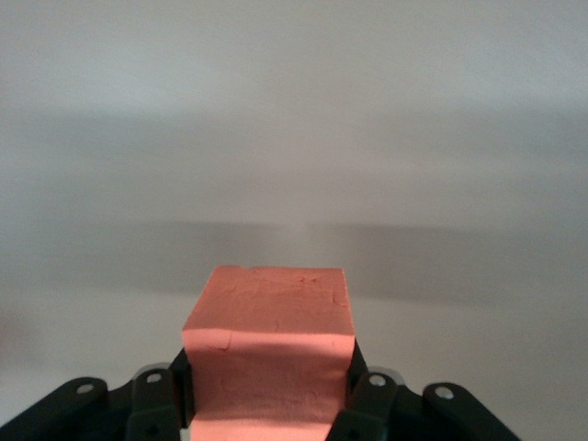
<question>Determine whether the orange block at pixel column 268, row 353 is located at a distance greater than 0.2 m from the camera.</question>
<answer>No.</answer>
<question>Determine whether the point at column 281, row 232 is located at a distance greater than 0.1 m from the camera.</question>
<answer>Yes.</answer>
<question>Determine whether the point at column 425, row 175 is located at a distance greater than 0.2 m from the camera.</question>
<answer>Yes.</answer>
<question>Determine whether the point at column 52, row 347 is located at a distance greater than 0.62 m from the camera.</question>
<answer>No.</answer>
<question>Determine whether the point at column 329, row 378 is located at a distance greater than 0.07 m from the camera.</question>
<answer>Yes.</answer>
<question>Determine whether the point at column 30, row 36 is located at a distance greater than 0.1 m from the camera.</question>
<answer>Yes.</answer>
